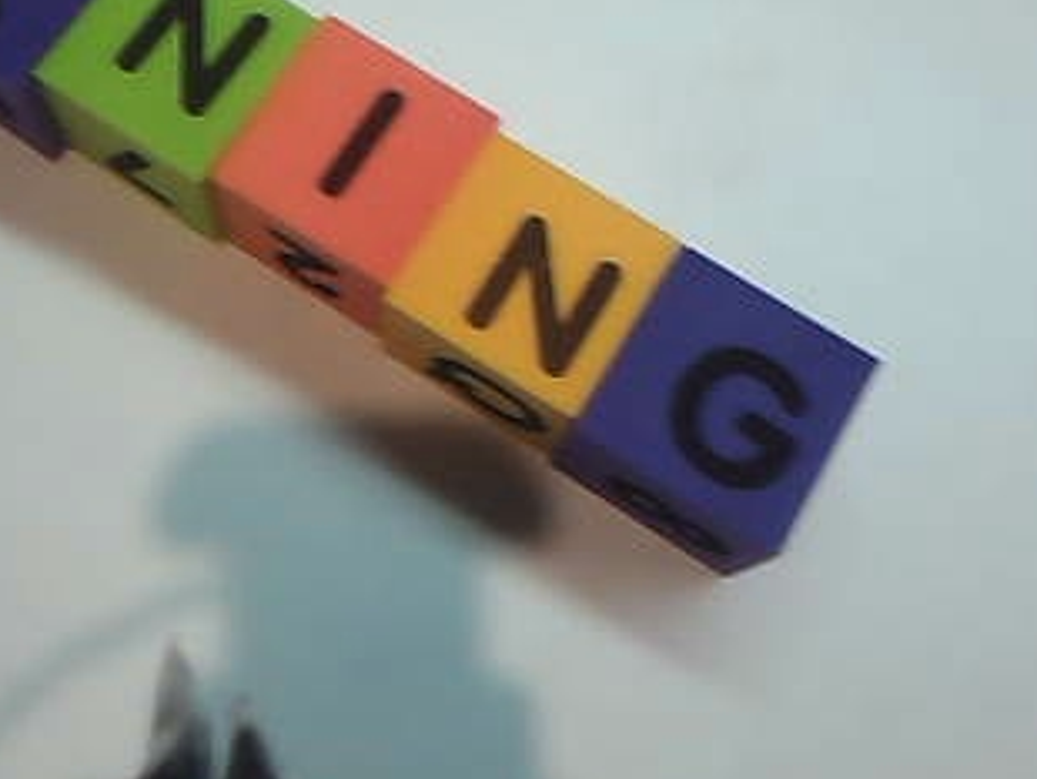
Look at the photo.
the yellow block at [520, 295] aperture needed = 2.0 in
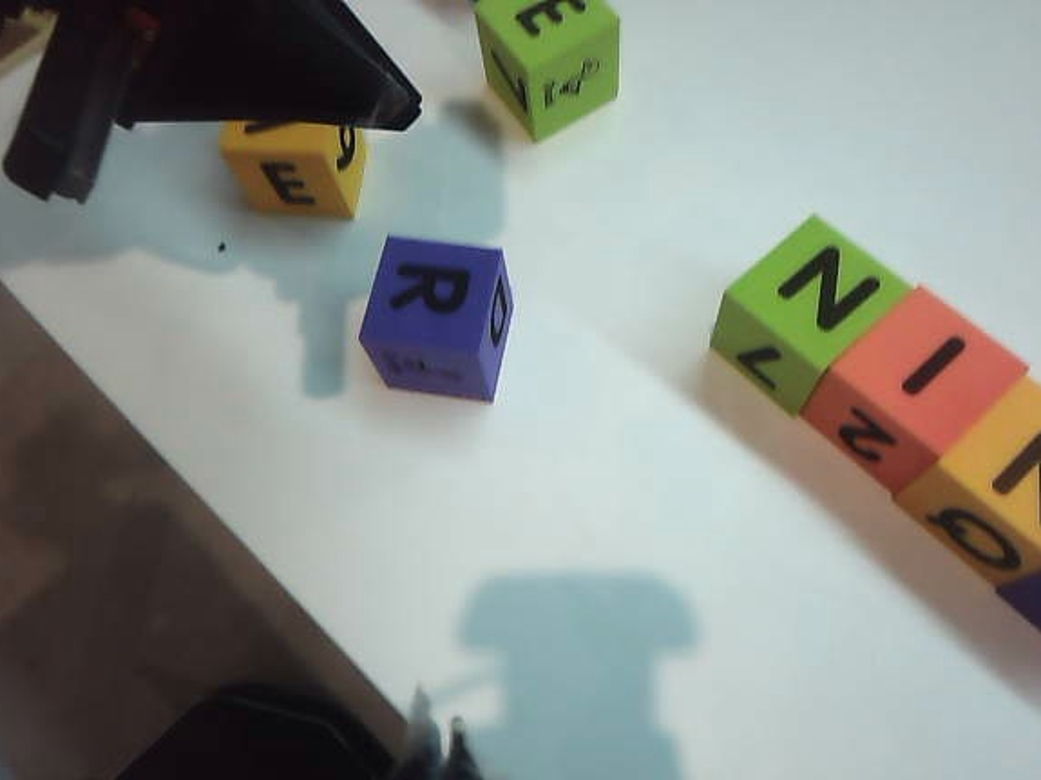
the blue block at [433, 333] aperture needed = 2.4 in
